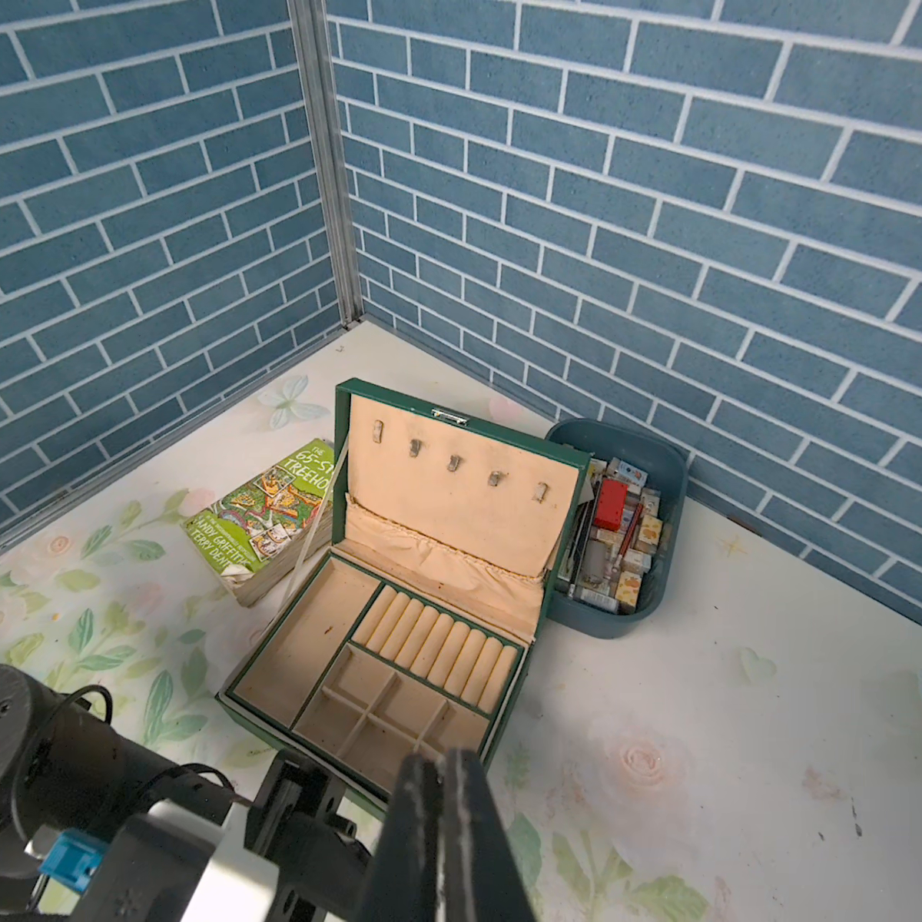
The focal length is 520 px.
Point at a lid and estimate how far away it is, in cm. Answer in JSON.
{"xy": [453, 491], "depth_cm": 48.9}
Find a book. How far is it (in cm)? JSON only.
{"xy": [248, 532], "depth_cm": 59.3}
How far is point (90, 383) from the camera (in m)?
0.687
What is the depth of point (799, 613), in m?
0.556
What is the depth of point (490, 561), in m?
0.500
